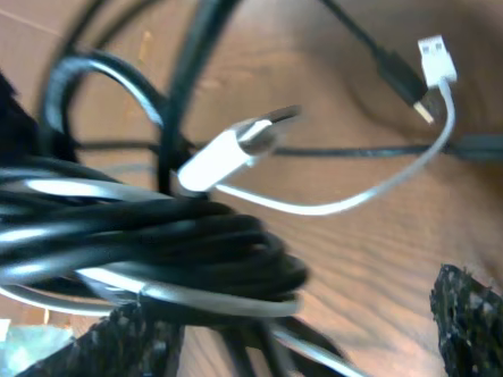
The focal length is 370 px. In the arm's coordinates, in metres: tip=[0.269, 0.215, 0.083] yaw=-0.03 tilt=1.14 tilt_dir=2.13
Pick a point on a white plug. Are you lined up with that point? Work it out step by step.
White plug: pixel (444, 72)
Where the gripper would land, going straight down: (300, 306)
Gap right in the image ≈ 0.010 m
Gap up in the image ≈ 0.114 m
Image right, in the arm's axes = (cos(yaw), sin(yaw)) = (cos(-0.03), sin(-0.03)) = (1.000, -0.030)
Image up, in the arm's axes = (-sin(yaw), cos(yaw)) = (0.030, 1.000)
Move = gap right × image right + gap up × image up = 0.010 × (1.000, -0.030) + 0.114 × (0.030, 1.000) = (0.013, 0.114) m
Goal = tip + move = (0.269, 0.215) + (0.013, 0.114) = (0.282, 0.329) m
Distance to move = √(0.013² + 0.114²) = 0.115 m
Lined up (within 0.02 m)? 0.115 ≥ 0.02, so no
